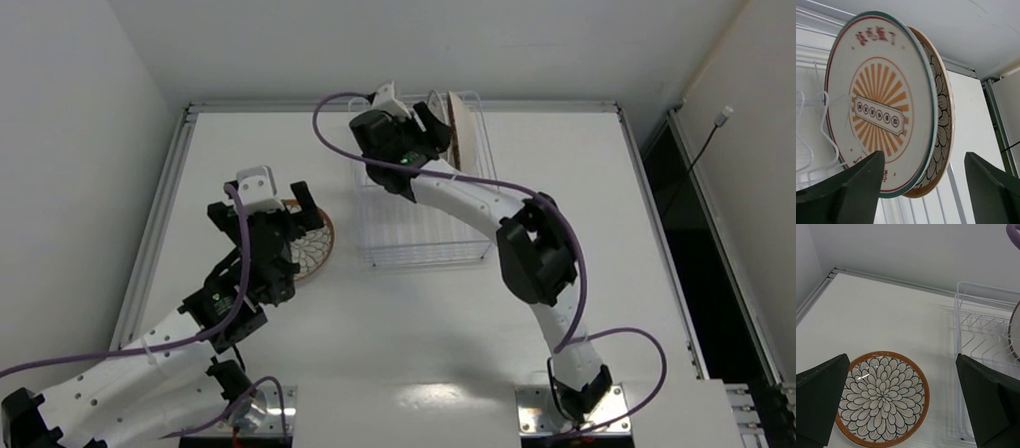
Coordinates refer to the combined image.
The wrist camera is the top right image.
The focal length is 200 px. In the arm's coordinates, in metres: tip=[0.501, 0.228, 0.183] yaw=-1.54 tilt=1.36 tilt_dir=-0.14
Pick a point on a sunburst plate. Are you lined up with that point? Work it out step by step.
Sunburst plate: pixel (881, 103)
Going straight down, the gripper lands at: (839, 189)
Error right in the image: about -0.004 m
Error up in the image: about 0.080 m
Image right, in the arm's axes = (cos(yaw), sin(yaw)) = (cos(-1.54), sin(-1.54)) = (0.031, -1.000)
Image up, in the arm's axes = (-sin(yaw), cos(yaw)) = (1.000, 0.031)
Move = error right * image right + error up * image up = -0.004 * (0.031, -1.000) + 0.080 * (1.000, 0.031) = (0.080, 0.006) m
New position = tip + move = (0.501, 0.228) + (0.080, 0.006) = (0.581, 0.234) m
Distance to move = sqrt(0.080^2 + 0.006^2) = 0.080 m
Lined up (within 0.02 m)? 0.080 >= 0.02, so no
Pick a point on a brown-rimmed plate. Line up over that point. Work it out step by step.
Brown-rimmed plate: pixel (942, 119)
Going straight down, the gripper lands at: (839, 189)
Error right in the image: about 0.033 m
Error up in the image: about 0.046 m
Image right, in the arm's axes = (cos(yaw), sin(yaw)) = (cos(-1.54), sin(-1.54)) = (0.031, -1.000)
Image up, in the arm's axes = (-sin(yaw), cos(yaw)) = (1.000, 0.031)
Move = error right * image right + error up * image up = 0.033 * (0.031, -1.000) + 0.046 * (1.000, 0.031) = (0.047, -0.032) m
New position = tip + move = (0.501, 0.228) + (0.047, -0.032) = (0.548, 0.196) m
Distance to move = sqrt(0.047^2 + (-0.032)^2) = 0.057 m
Lined up to begin with (within 0.02 m)? 0.057 >= 0.02, so no
